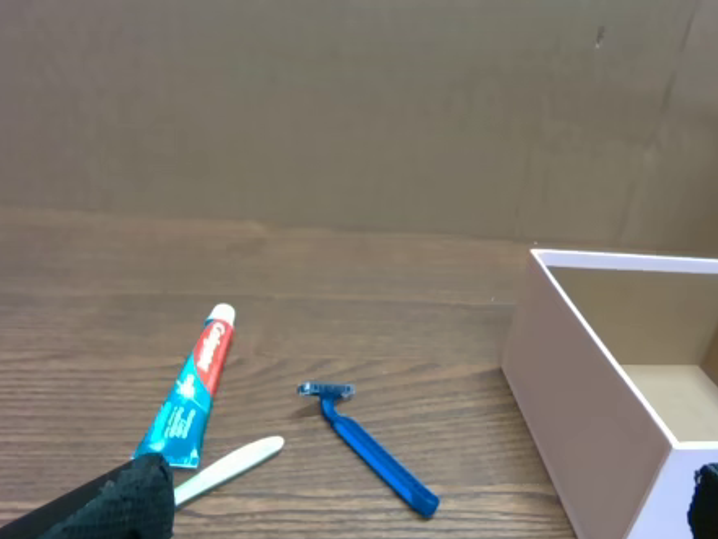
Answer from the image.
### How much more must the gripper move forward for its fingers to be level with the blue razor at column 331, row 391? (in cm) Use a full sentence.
The forward distance from the fingertips along the gripper's pointing direction to the blue razor at column 331, row 391 is 21.7 cm.

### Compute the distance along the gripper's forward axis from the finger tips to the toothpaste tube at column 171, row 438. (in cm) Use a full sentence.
The axial distance from the jaws to the toothpaste tube at column 171, row 438 is 15.7 cm.

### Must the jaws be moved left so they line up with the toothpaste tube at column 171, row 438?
Yes.

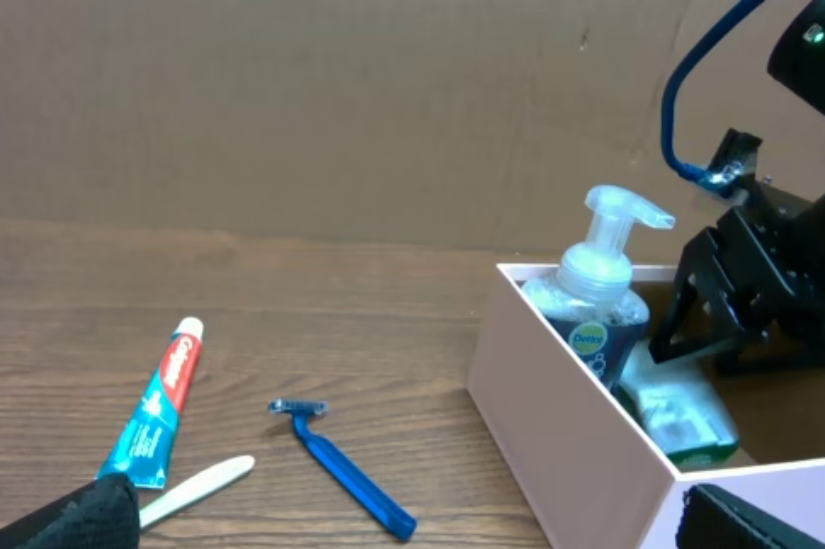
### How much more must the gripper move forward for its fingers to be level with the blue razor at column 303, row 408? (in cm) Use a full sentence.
The forward distance from the fingertips along the gripper's pointing direction to the blue razor at column 303, row 408 is 21.6 cm.

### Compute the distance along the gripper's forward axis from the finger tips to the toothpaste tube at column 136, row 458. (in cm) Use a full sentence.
The axial distance from the jaws to the toothpaste tube at column 136, row 458 is 15.7 cm.

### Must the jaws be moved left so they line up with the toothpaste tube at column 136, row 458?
Yes.

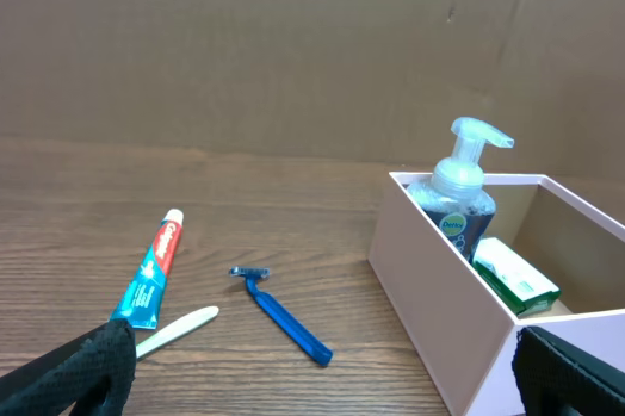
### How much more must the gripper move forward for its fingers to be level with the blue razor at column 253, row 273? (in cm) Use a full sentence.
The forward distance from the fingertips along the gripper's pointing direction to the blue razor at column 253, row 273 is 21.6 cm.

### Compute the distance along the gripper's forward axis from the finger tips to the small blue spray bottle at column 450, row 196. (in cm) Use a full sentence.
The axial distance from the jaws to the small blue spray bottle at column 450, row 196 is 22.4 cm.

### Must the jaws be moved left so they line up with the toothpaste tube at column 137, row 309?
Yes.

